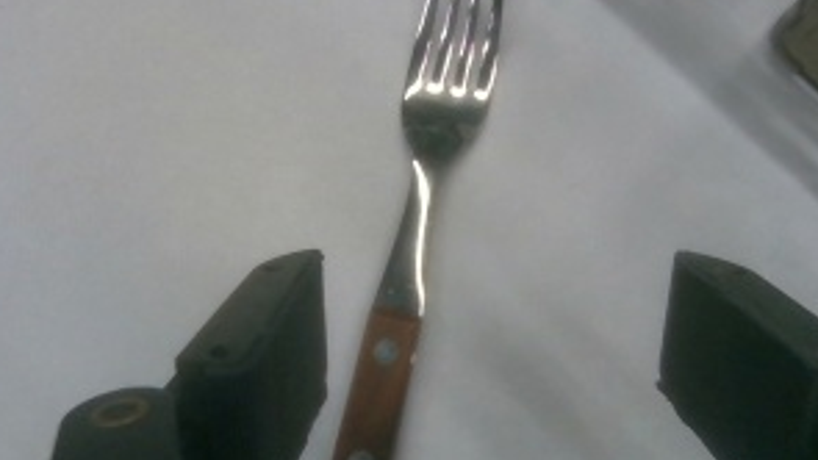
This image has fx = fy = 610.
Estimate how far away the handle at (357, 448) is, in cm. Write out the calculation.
Actual size ≈ 1.4 cm
Opposite edges: (335, 443), (392, 456)
Size in pixels = √((392 - 335)² + (456 - 443)²) = 58 px
Depth = focal length · actual size / size in pixels = 610 · 1.4 / 58 = 14.7 cm
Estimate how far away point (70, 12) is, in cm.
18.0
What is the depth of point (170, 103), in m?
0.173
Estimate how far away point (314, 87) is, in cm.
17.4
